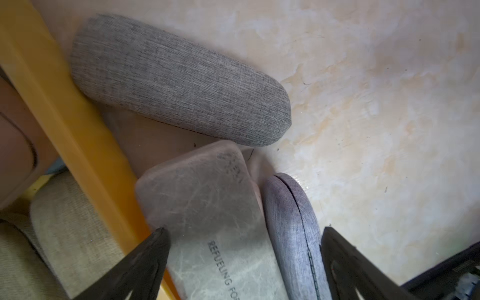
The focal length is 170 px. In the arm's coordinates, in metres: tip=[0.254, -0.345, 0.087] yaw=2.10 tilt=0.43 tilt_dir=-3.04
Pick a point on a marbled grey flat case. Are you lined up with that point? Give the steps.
Marbled grey flat case: pixel (207, 213)
Spot straight below the gripper: (237, 228)
Error right in the picture ≈ -0.019 m
Error up in the picture ≈ 0.011 m
Picture right, in the arm's axes = (cos(yaw), sin(yaw)) = (cos(2.10), sin(2.10)) = (-0.505, 0.863)
Picture up, in the arm's axes = (-sin(yaw), cos(yaw)) = (-0.863, -0.505)
Move = error right · picture right + error up · picture up = -0.019 · (-0.505, 0.863) + 0.011 · (-0.863, -0.505) = (0.000, -0.022) m
Target = tip + move = (0.254, -0.345) + (0.000, -0.022) = (0.254, -0.367) m
Length of the move = √(0.000² + (-0.022)²) = 0.022 m
Lined up (within 0.02 m)? 0.022 ≥ 0.02, so no
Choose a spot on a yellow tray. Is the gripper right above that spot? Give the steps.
Yellow tray: pixel (64, 103)
Spot straight below the gripper: (237, 228)
Error right in the picture ≈ -0.093 m
Error up in the picture ≈ 0.072 m
Picture right, in the arm's axes = (cos(yaw), sin(yaw)) = (cos(2.10), sin(2.10)) = (-0.505, 0.863)
Picture up, in the arm's axes = (-sin(yaw), cos(yaw)) = (-0.863, -0.505)
Move = error right · picture right + error up · picture up = -0.093 · (-0.505, 0.863) + 0.072 · (-0.863, -0.505) = (-0.015, -0.117) m
Target = tip + move = (0.254, -0.345) + (-0.015, -0.117) = (0.239, -0.462) m
Length of the move = √((-0.015)² + (-0.117)²) = 0.118 m
Lined up (within 0.02 m)? 0.118 ≥ 0.02, so no
